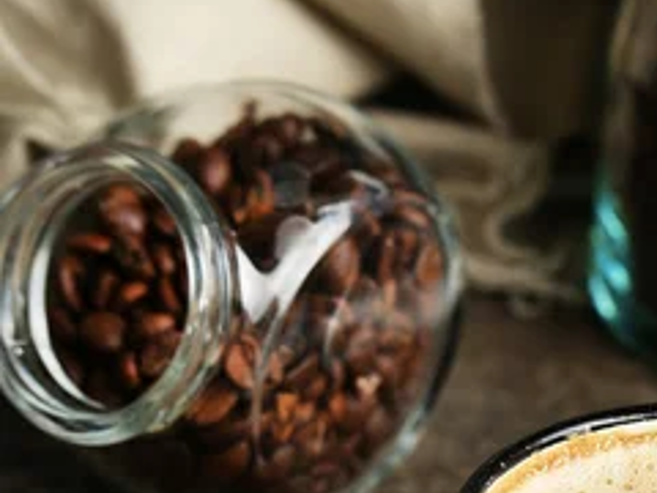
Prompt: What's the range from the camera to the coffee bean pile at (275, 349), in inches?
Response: Looks like 28.2 in.

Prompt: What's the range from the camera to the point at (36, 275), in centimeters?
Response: It's about 71.0 cm away.

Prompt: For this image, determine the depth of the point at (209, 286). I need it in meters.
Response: Close to 0.691 m.

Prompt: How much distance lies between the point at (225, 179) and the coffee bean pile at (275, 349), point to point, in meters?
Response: 0.038 m

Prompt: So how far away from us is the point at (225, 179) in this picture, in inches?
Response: The point at (225, 179) sits about 28.6 in away.

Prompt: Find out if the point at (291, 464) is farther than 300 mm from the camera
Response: Yes

